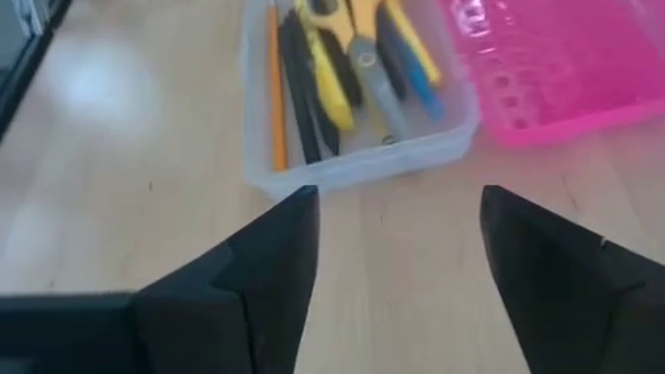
1. gripper-frame offset to the lid at (580, 21)?
right by 12.9 centimeters; up by 2.9 centimeters; forward by 19.0 centimeters
2. How much does the wrist need to advance for the fingertips to be even with the orange pencil at (274, 79)?
19.7 centimeters
3. Should the hand be moved left or right to match up with the orange pencil at (274, 79)?
left
